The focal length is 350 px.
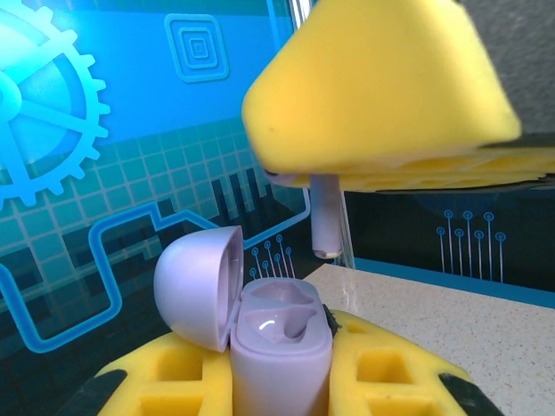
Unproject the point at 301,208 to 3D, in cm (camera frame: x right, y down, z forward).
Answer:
(5.7, 0.0, 83.0)

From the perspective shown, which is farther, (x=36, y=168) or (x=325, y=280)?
(x=325, y=280)

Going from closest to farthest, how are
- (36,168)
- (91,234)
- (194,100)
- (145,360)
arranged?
1. (145,360)
2. (36,168)
3. (91,234)
4. (194,100)

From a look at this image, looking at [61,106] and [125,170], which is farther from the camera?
[125,170]

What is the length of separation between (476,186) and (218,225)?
0.619 meters

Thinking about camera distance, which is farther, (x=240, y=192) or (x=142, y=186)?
(x=240, y=192)

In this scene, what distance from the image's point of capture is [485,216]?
65.4 centimetres

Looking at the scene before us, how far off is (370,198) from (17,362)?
0.716m

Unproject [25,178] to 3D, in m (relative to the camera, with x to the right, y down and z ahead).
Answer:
(-0.339, -0.039, 0.459)

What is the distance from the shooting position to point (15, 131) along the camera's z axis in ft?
1.477

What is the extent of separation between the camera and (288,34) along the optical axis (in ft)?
2.529

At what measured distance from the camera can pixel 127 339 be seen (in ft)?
1.834

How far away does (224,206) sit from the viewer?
682 mm

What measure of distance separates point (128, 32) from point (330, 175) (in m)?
0.603

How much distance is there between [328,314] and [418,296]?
668 mm

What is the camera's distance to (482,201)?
0.650 metres

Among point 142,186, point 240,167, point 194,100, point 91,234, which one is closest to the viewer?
point 91,234

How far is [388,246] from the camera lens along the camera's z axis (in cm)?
83.5

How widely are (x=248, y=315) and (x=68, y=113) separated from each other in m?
0.537

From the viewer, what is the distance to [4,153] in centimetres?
44.3

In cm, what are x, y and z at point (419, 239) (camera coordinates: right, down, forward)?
(31.5, 6.9, 77.1)

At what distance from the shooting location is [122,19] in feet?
1.759

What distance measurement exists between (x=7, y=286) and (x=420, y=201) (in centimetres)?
73.0
